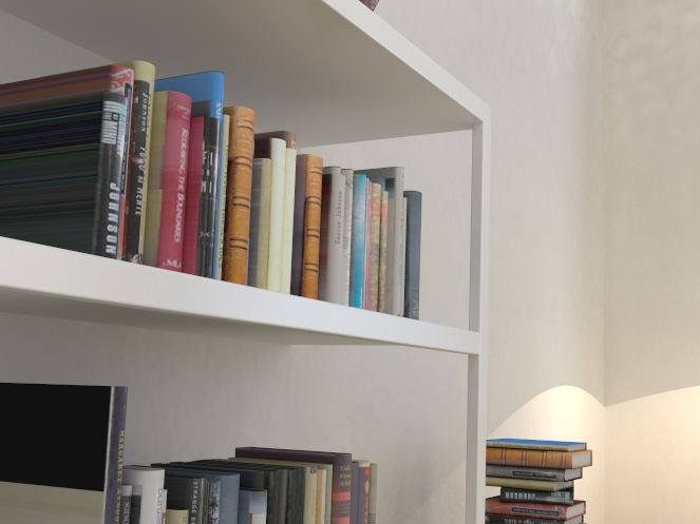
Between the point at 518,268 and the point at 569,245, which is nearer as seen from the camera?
the point at 518,268

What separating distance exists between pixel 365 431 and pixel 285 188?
1.14 m

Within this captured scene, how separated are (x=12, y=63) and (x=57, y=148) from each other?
0.47m

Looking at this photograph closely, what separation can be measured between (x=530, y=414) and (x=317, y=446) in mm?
1552

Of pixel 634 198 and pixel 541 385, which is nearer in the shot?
pixel 541 385

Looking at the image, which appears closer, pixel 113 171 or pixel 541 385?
pixel 113 171

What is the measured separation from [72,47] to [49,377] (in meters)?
0.53

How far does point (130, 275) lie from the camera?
96 cm

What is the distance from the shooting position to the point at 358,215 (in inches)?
59.6

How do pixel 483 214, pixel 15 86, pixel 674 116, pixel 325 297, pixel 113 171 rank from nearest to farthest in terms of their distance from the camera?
pixel 113 171
pixel 15 86
pixel 325 297
pixel 483 214
pixel 674 116

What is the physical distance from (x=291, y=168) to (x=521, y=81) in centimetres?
236

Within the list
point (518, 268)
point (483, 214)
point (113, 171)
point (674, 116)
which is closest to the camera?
point (113, 171)

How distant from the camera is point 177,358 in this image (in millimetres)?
1723

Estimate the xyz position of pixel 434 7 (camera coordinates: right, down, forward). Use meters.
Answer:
(0.26, -0.77, 2.83)

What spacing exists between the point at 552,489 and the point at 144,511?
155cm

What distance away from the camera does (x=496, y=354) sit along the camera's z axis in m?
3.19

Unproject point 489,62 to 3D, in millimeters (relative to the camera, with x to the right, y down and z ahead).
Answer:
(483, -691, 3234)

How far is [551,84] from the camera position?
3.89 meters

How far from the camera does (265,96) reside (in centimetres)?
176

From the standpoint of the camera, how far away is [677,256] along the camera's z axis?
4.40 metres

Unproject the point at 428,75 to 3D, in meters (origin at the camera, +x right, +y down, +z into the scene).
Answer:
(0.14, -0.33, 1.63)

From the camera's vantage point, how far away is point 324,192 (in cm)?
143

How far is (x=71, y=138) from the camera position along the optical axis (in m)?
1.01
